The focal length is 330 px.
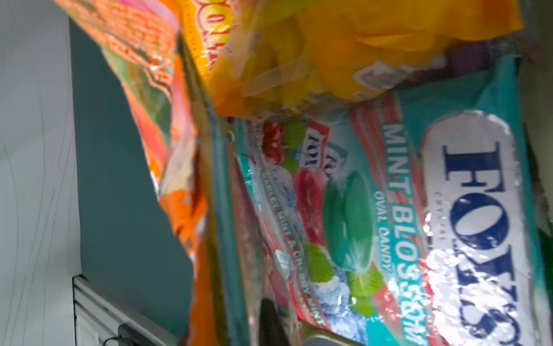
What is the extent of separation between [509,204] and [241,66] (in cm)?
12.3

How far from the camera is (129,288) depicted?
0.480 m

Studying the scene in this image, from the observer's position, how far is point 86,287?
0.580m

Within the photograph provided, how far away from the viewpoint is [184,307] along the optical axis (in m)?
0.399

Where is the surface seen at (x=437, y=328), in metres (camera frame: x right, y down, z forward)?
(0.070, 0.064, 0.169)

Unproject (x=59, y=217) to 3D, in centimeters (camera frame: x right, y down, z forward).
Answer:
(-43.2, 8.3, 60.5)

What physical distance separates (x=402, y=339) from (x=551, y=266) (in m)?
0.069

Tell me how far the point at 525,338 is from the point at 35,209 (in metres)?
0.694

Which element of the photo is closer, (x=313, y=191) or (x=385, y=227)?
(x=385, y=227)

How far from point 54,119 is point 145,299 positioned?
0.385m

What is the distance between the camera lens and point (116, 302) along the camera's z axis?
1.690 ft

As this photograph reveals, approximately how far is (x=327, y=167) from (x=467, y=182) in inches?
2.59

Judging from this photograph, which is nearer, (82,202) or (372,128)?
(372,128)

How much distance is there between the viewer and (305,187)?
204 millimetres

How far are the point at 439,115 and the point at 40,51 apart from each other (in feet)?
2.247

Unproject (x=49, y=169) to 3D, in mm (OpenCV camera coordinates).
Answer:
(-443, -5, 582)

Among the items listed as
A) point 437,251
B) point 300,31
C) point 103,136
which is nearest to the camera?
point 300,31

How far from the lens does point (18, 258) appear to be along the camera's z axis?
0.558 meters

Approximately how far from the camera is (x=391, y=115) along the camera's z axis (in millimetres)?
165

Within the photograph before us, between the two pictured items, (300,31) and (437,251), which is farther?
(437,251)

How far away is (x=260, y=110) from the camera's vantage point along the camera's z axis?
170mm

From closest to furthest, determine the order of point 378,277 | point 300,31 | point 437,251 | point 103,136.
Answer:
point 300,31 → point 437,251 → point 378,277 → point 103,136

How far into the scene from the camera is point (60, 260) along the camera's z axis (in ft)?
2.019
